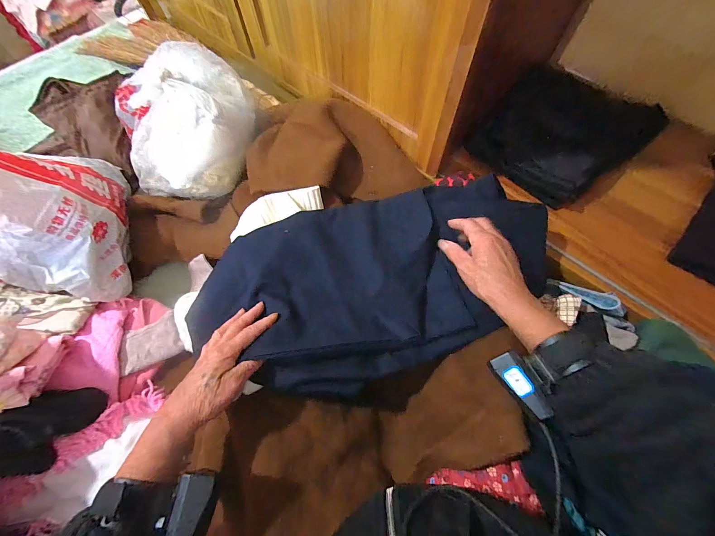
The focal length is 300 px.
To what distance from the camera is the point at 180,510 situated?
10.42 inches

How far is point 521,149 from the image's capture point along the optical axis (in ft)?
1.848

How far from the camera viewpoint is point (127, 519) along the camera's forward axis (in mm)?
248

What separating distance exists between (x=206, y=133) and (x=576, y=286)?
2.271ft

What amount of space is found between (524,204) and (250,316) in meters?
0.430

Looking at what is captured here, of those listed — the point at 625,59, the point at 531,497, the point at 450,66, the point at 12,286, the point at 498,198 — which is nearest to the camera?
the point at 531,497

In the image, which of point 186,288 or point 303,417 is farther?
point 186,288

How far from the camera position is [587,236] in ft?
1.782

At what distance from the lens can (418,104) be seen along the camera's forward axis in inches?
20.03

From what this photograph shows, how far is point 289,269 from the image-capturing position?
0.438 metres

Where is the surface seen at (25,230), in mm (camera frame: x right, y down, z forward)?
(-483, -55, 438)

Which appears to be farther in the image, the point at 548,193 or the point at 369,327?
the point at 548,193

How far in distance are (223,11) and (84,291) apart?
2.284 feet

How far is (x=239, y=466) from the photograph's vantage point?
0.347m

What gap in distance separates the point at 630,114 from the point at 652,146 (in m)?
0.143

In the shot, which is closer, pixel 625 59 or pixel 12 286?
pixel 12 286

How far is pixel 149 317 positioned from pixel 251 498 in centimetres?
38.3

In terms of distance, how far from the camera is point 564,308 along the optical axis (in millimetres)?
452

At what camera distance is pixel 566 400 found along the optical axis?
0.284 m

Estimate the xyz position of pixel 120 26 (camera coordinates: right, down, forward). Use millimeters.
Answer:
(-798, -811, 1011)

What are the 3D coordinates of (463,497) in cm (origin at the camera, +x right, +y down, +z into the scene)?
(10.3, 22.2, 29.2)

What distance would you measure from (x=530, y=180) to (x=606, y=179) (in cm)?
13.5

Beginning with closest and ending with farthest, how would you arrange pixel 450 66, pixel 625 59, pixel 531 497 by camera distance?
1. pixel 531 497
2. pixel 450 66
3. pixel 625 59
